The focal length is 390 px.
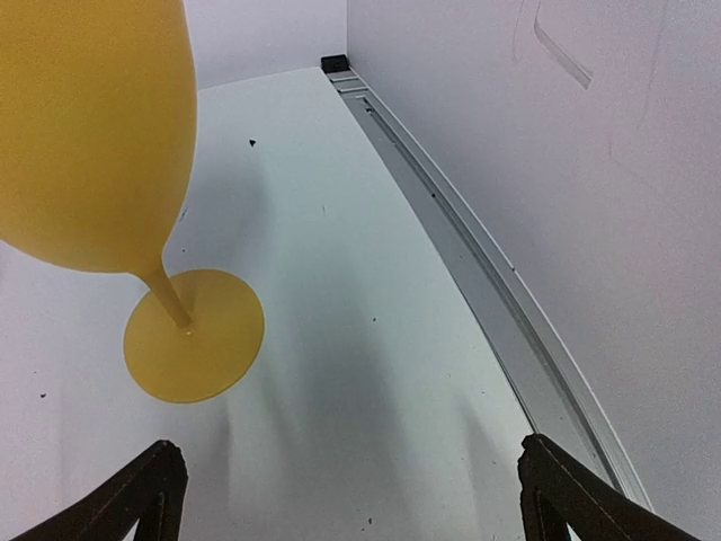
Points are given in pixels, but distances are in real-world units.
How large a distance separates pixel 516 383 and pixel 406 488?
76 millimetres

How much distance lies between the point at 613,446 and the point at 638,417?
22 mm

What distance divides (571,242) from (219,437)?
185 mm

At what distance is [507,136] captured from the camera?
7.70 inches

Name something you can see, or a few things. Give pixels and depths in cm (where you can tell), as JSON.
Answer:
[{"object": "metal rail", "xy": [484, 265], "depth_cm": 22.6}, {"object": "orange-yellow wine glass", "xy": [101, 147]}]

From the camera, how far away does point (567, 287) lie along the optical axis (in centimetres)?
18.0

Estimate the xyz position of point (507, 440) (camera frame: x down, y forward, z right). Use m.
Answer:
(0.071, 0.144, 0.065)

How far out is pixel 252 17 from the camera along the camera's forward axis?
1.103 feet

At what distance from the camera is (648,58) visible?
9.9 centimetres

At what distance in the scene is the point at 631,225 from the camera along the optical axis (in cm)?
13.2

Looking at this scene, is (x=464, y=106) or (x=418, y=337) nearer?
(x=418, y=337)

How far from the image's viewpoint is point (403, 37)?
269mm

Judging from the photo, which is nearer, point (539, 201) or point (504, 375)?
point (504, 375)

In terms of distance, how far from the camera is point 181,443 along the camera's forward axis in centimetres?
14.2

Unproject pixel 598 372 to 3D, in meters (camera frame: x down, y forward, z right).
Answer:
(0.052, 0.166, 0.125)

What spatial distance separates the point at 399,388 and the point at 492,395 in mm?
42

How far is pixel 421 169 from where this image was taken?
285 millimetres

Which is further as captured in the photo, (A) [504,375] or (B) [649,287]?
(A) [504,375]
